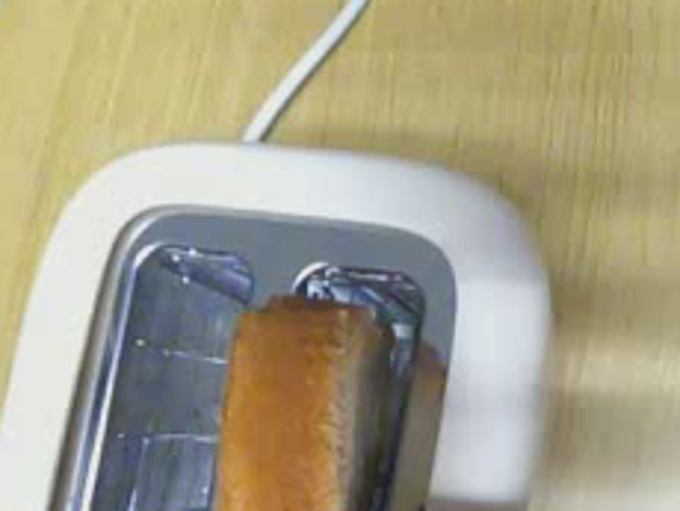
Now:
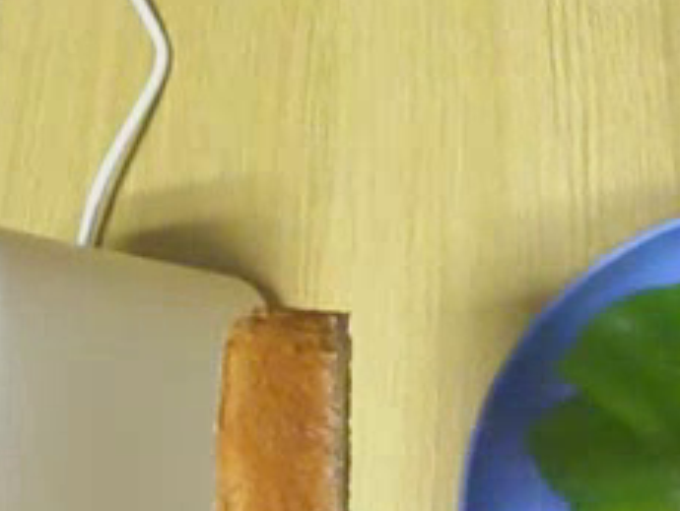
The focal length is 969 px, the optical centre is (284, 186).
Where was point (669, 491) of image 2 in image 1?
out of view
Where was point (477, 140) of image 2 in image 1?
out of view
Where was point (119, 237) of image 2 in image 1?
hidden
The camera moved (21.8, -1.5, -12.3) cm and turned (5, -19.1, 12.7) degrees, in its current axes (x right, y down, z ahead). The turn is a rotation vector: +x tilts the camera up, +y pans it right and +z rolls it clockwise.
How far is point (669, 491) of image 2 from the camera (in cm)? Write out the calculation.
Match in image 1: out of view, so can't triangulate
Depth by eye: about 25.8 cm
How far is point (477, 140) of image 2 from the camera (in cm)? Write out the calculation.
Match in image 1: out of view, so can't triangulate
Depth by eye: about 38.0 cm
